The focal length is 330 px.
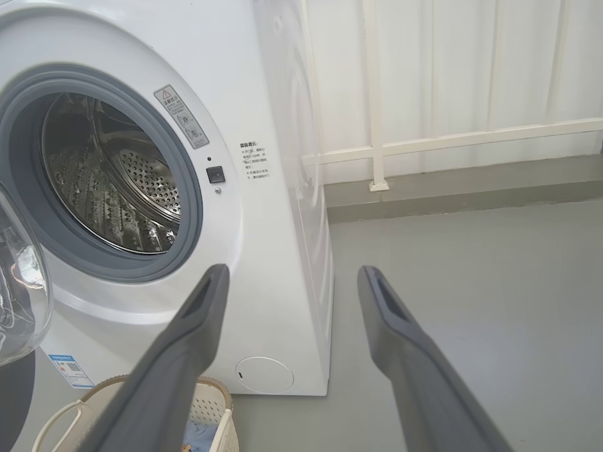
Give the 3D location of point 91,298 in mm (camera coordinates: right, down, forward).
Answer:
(-383, 132, 566)

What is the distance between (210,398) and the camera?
530mm

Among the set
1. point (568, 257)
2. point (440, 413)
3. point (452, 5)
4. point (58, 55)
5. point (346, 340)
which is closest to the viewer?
point (440, 413)

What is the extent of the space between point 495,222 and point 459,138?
1.156 ft

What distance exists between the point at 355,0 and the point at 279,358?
1.188 meters

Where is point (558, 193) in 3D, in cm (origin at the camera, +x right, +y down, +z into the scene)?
(86.4, -10.7, 113.9)

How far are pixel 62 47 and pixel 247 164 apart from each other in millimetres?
262

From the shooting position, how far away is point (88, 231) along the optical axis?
1.962 ft

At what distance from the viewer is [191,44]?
1.161 ft

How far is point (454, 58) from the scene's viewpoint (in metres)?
1.190

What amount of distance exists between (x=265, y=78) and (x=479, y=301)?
2.340ft

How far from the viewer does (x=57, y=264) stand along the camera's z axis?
1.768 ft

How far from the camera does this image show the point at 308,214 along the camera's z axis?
547 millimetres

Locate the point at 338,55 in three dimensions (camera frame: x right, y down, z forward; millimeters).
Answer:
(131, -620, 1236)

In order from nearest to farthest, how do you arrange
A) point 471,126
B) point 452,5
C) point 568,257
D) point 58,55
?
point 58,55 < point 568,257 < point 452,5 < point 471,126

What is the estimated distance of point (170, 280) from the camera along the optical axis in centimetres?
52.9

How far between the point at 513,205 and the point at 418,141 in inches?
15.90

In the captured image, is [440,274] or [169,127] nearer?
[169,127]

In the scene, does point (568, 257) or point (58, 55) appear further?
point (568, 257)

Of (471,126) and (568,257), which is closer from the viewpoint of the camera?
(568,257)

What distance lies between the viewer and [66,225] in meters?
0.561

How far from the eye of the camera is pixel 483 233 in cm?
105.5

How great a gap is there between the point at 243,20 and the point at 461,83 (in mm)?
1120
